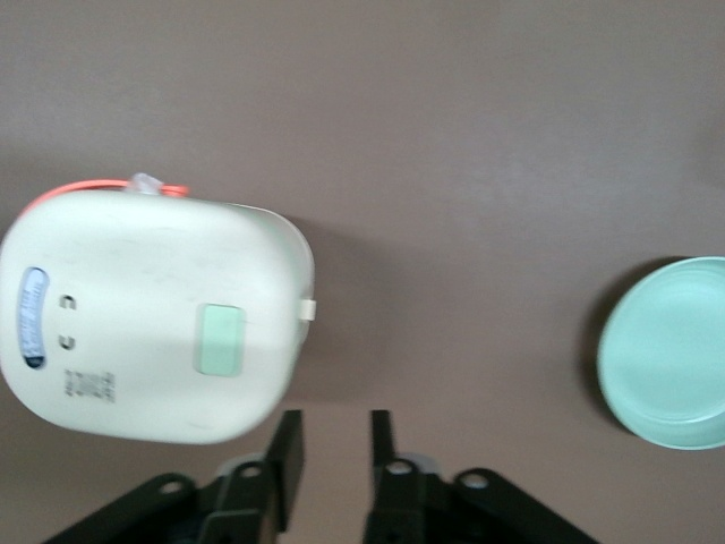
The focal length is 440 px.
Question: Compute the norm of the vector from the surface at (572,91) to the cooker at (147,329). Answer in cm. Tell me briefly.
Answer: Around 42.1 centimetres.

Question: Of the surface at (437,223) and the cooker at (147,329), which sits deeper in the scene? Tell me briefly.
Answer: The surface at (437,223).

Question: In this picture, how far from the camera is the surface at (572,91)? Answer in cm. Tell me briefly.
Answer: Roughly 41.8 centimetres from the viewpoint.

